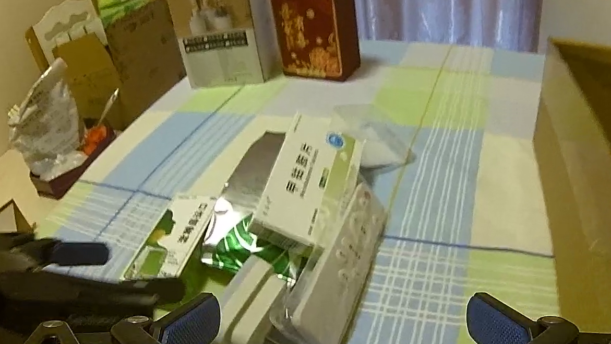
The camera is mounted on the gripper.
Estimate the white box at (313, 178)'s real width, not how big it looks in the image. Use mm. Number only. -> 66
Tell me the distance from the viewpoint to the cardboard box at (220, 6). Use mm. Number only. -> 495
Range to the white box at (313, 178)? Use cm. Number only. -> 31.8
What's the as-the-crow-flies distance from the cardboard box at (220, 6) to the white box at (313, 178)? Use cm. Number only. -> 35.1
